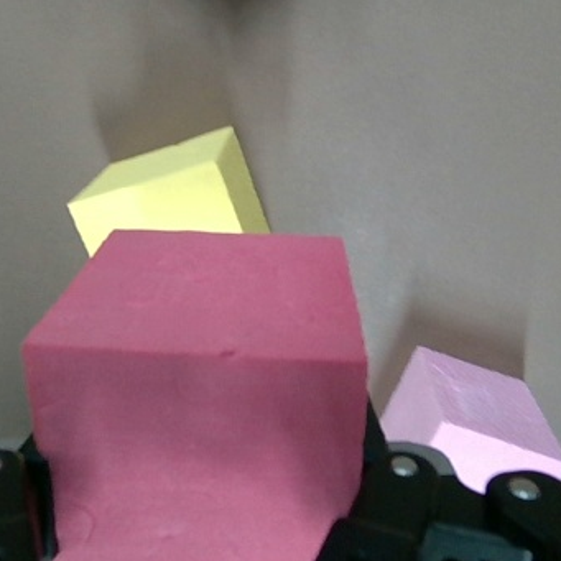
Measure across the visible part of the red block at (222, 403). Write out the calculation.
Physical span ≈ 5.8 cm
Endpoints: (32, 403), (364, 403)
Span in pixels = 364 - 32 = 332 px
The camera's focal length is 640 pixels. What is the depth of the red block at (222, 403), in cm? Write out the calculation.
Depth = focal length × physical span / span in pixels = 640 × 5.8 / 332 = 11.2 cm
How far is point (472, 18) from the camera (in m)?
0.27
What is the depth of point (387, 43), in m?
0.28
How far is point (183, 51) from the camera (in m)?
0.29
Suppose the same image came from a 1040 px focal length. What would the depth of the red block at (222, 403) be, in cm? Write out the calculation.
Depth = focal length × physical span / span in pixels = 1040 × 5.8 / 332 = 18.2 cm
